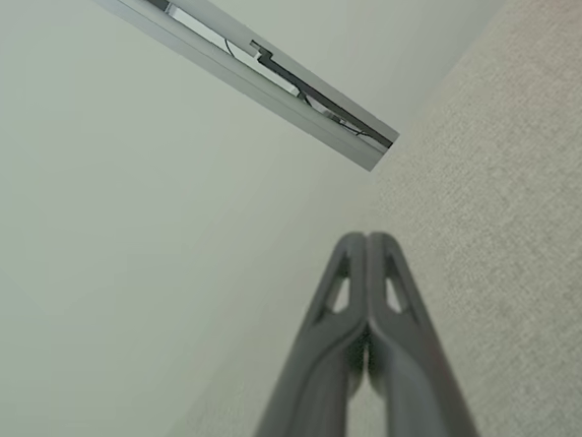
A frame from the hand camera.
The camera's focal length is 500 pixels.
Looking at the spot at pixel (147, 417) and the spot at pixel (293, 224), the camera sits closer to the spot at pixel (293, 224).
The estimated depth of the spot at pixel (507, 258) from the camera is 8.5 in.
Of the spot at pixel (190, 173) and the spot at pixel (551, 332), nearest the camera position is the spot at pixel (551, 332).
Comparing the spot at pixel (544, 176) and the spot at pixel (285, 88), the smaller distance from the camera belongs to the spot at pixel (544, 176).
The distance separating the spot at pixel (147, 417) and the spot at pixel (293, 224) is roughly 21.6 in.
